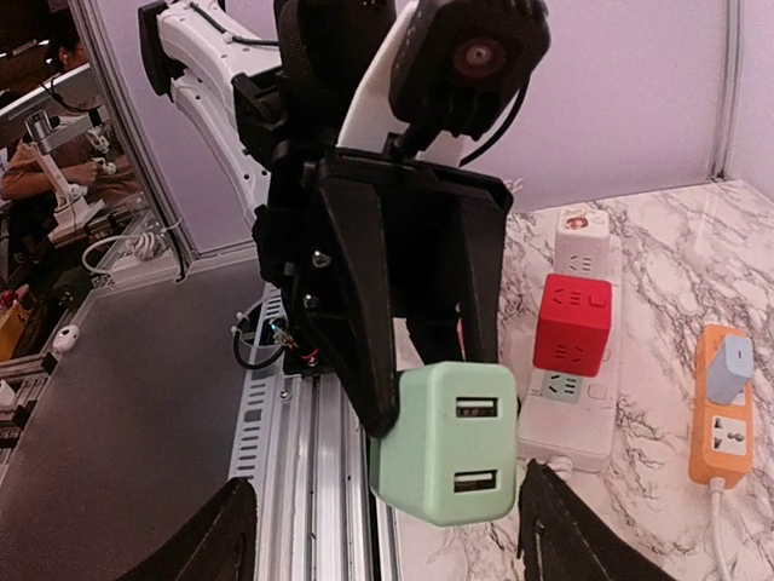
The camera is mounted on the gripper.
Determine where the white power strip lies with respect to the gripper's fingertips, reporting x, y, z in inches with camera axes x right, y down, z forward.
(5.9, 2.0, 7.9)

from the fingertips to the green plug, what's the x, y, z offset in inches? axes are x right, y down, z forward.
(0.6, -0.6, -0.1)

